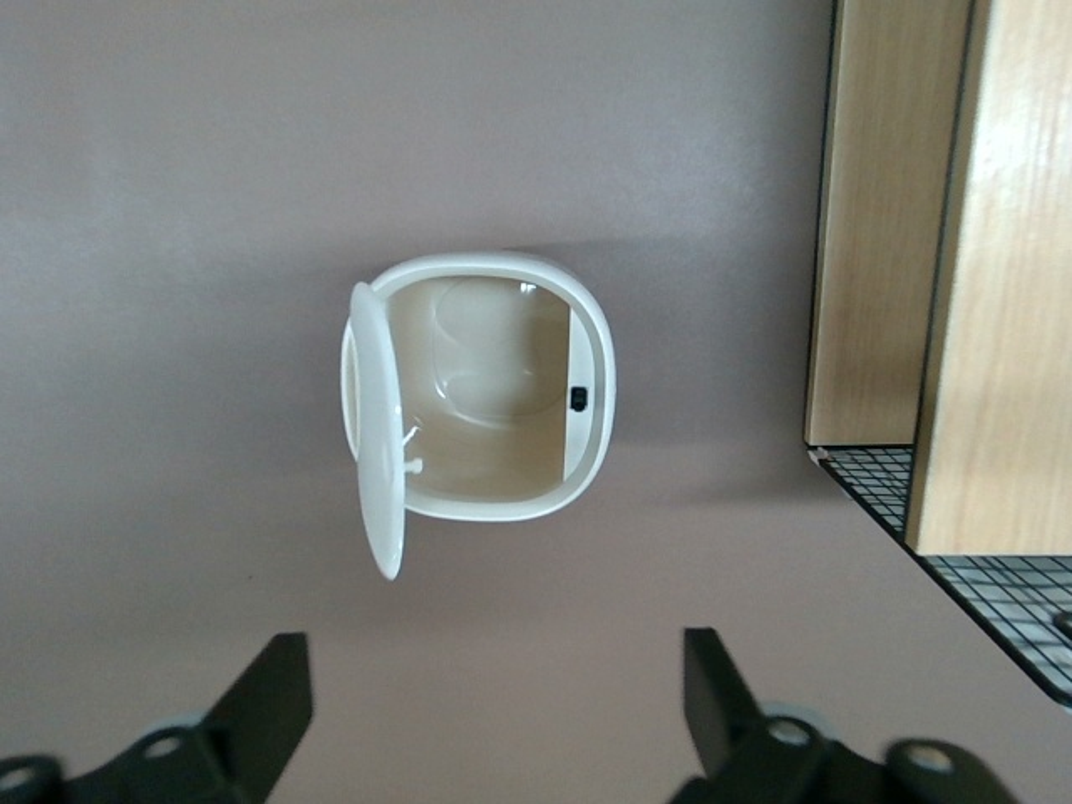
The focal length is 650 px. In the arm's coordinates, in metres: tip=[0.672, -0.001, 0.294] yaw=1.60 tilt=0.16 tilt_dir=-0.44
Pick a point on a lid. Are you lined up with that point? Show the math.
Lid: at (381, 469)
Going straight down, the gripper lands at: (561, 365)
Offset right in the picture ≈ -0.062 m
Offset up in the picture ≈ 0.002 m
Picture right, in the arm's axes = (cos(yaw), sin(yaw)) = (cos(1.60), sin(1.60)) = (-0.029, 1.000)
Picture up, in the arm's axes = (-sin(yaw), cos(yaw)) = (-1.000, -0.029)
Move = offset right · picture right + offset up · picture up = -0.062 · (-0.029, 1.000) + 0.002 · (-1.000, -0.029) = (0.000, -0.062) m
Target = tip + move = (0.672, -0.001) + (0.000, -0.062) = (0.672, -0.063) m
Length of the move = √(0.000² + (-0.062)²) = 0.062 m
Lined up (within 0.02 m)? 0.062 ≥ 0.02, so no
